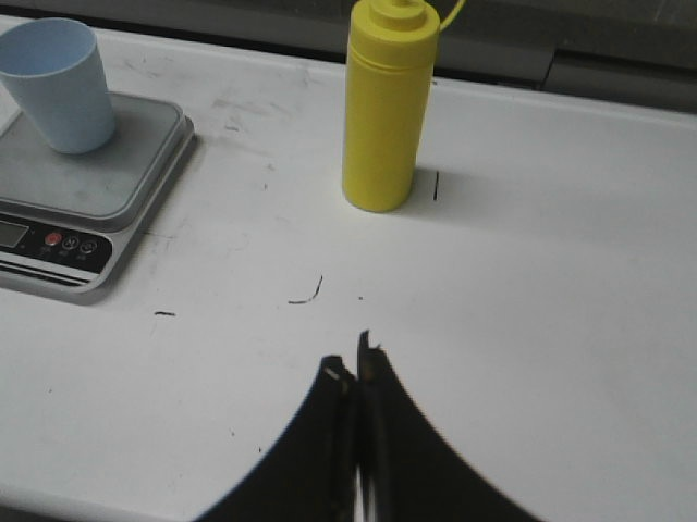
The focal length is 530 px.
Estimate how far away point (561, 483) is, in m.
0.34
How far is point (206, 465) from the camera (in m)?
0.34
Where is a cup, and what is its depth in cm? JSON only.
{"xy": [47, 84], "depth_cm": 38.1}
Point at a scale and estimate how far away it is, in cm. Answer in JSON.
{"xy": [76, 211], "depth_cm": 41.4}
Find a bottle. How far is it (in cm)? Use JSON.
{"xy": [393, 37], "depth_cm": 34.2}
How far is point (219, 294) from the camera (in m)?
0.42
